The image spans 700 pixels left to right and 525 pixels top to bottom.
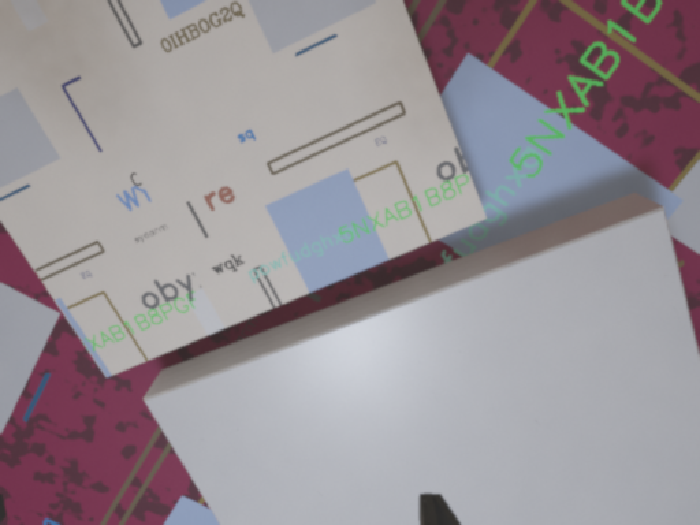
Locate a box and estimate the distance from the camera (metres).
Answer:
(464, 391), 0.208 metres

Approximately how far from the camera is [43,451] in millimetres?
247

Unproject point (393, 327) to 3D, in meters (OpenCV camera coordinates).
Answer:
(0.015, 0.023, 0.200)

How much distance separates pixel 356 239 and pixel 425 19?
76 mm

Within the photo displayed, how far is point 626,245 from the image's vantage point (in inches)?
7.44

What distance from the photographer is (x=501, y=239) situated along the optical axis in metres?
0.212

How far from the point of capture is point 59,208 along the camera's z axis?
20.1cm

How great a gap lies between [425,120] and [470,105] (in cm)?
1.9

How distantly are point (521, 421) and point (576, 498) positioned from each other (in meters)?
0.042

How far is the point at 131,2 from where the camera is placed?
179mm

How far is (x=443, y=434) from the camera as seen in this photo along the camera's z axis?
8.44 inches

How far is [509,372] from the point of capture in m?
0.205

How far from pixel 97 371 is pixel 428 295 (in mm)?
138

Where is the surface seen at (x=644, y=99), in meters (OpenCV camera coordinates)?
(0.100, -0.055, 0.195)

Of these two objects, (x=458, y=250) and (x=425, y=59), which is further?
(x=458, y=250)

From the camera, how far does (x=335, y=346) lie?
0.203 meters

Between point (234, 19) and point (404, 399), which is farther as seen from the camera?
point (404, 399)

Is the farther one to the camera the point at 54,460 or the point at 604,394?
the point at 54,460
